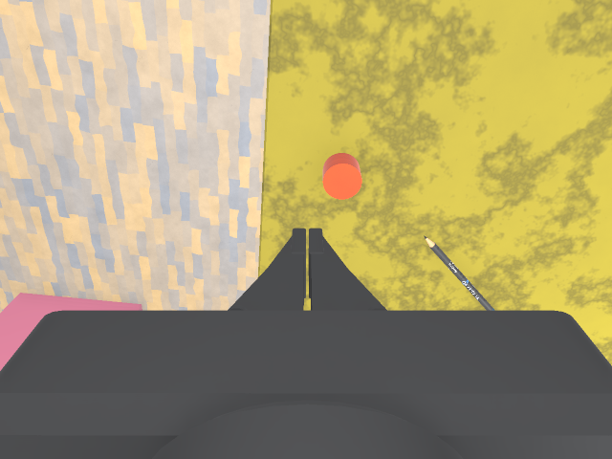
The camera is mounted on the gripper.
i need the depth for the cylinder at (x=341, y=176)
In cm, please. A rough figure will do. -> About 36 cm.
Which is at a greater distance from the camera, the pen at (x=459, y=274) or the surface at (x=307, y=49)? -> The pen at (x=459, y=274).
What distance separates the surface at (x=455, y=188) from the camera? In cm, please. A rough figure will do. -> About 39 cm.
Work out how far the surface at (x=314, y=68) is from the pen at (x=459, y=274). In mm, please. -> About 253 mm.
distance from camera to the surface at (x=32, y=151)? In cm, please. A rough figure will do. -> About 130 cm.
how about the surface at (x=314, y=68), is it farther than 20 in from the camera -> No.
